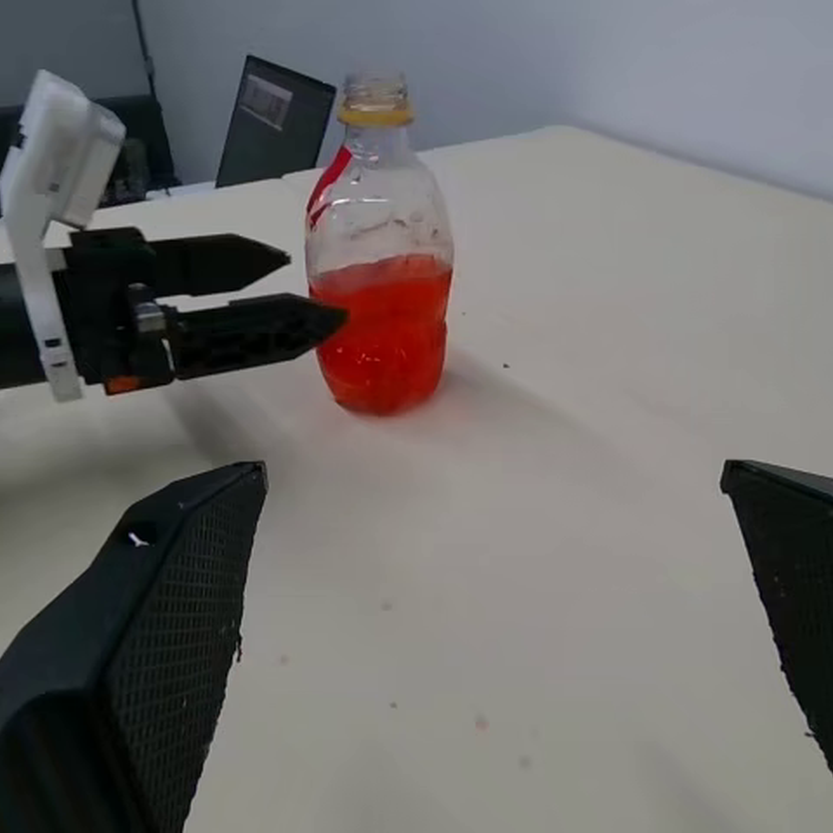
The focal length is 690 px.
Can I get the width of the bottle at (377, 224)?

6.6 centimetres.

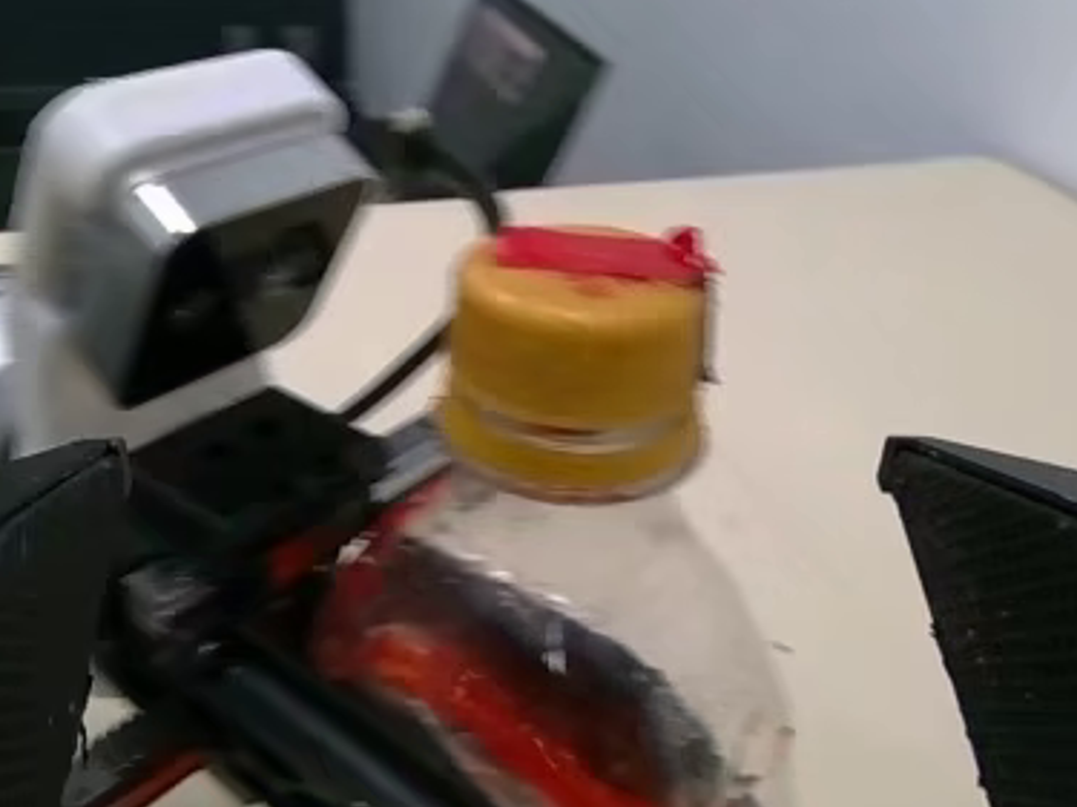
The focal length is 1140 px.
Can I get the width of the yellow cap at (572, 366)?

2.8 centimetres.

